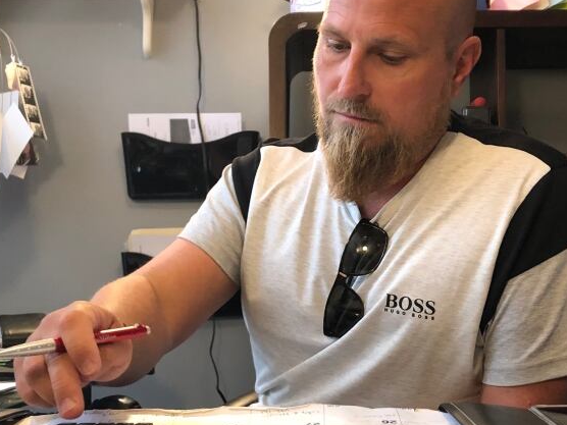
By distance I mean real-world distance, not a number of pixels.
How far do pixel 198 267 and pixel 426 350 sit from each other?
0.37 metres

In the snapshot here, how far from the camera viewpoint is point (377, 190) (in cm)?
113

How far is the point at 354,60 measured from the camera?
1.11 meters

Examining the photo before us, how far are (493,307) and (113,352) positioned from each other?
0.51 metres

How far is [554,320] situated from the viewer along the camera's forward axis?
3.17ft

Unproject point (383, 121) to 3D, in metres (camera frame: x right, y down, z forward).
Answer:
(0.15, -0.14, 1.13)

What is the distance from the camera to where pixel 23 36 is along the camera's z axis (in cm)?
197

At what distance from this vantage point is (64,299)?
1946mm

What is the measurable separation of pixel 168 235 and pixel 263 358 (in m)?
0.80

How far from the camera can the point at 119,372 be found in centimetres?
77

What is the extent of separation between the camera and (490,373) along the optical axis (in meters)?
0.98

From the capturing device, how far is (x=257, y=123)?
1.94 meters

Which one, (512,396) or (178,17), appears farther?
(178,17)

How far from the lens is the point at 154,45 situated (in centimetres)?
196

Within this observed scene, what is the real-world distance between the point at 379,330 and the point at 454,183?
0.24 metres

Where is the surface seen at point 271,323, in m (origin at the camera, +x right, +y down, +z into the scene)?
(-0.02, 0.17, 1.11)

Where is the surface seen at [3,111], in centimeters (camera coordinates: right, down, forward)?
(-69, -25, 187)

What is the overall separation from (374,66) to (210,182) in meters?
0.87

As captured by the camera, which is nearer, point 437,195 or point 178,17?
point 437,195

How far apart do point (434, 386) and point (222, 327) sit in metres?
1.00

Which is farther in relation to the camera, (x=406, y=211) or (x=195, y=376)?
(x=195, y=376)
